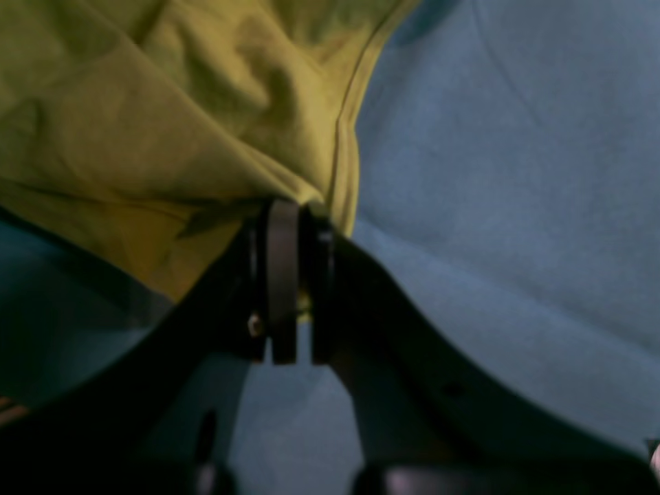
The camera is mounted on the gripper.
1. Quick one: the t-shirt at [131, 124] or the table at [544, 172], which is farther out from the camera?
table
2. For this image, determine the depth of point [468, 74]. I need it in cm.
21.9
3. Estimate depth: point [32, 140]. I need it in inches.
5.6
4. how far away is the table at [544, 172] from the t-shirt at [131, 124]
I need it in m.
0.207
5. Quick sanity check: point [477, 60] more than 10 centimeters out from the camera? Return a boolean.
true
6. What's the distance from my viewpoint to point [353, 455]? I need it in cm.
19.2
